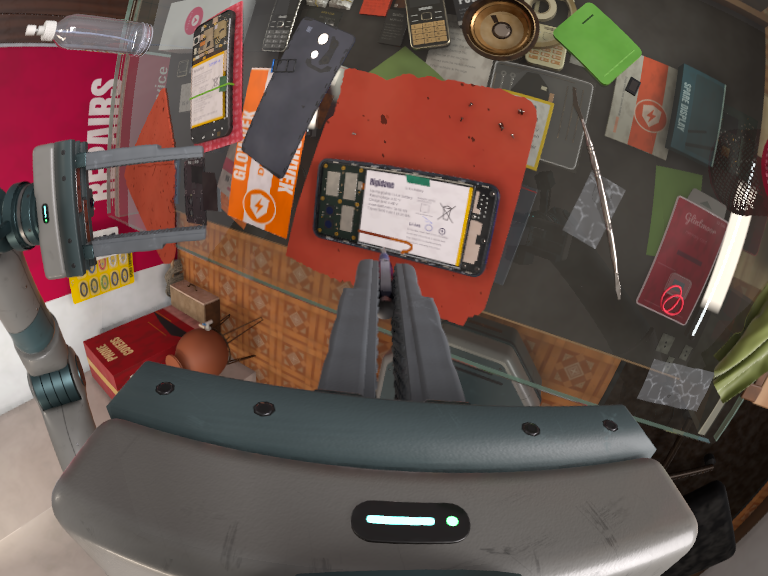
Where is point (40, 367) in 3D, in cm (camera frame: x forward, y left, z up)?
(35.2, 51.1, -11.8)

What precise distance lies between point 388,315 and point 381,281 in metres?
0.026

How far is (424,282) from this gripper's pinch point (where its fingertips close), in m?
0.107

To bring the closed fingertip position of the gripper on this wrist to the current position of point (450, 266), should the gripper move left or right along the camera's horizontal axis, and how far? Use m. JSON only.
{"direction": "right", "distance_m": 0.054}

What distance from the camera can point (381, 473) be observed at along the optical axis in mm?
58

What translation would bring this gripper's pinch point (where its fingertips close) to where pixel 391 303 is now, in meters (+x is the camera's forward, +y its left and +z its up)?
(-0.035, -0.003, -0.012)

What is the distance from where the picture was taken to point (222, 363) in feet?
4.957

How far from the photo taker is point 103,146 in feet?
4.131

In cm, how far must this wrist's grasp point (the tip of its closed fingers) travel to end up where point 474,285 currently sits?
11.2

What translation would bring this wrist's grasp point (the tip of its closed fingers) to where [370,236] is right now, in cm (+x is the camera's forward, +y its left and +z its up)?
(10.3, 1.2, 4.1)

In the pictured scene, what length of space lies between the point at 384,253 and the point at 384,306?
0.271 feet

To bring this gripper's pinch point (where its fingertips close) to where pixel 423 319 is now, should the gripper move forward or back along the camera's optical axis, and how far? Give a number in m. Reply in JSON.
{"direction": "back", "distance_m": 0.068}

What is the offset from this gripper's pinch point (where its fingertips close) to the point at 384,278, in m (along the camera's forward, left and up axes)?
(-0.008, 0.000, 0.001)

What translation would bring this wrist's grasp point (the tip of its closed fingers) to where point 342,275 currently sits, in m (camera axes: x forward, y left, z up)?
(0.135, 0.040, 0.008)

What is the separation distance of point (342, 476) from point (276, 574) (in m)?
0.021

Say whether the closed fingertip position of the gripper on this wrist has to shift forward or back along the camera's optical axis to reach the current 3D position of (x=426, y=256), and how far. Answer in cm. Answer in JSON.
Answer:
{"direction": "forward", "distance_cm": 8.6}

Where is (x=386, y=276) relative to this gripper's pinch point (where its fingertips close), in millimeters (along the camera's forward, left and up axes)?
(-5, -1, 2)

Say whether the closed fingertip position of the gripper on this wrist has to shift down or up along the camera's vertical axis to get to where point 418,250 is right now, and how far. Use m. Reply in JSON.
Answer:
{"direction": "up", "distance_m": 0.027}

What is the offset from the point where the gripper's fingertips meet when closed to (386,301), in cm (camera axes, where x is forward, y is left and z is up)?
(-3.6, -0.1, -1.1)

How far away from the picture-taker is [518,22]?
207 millimetres
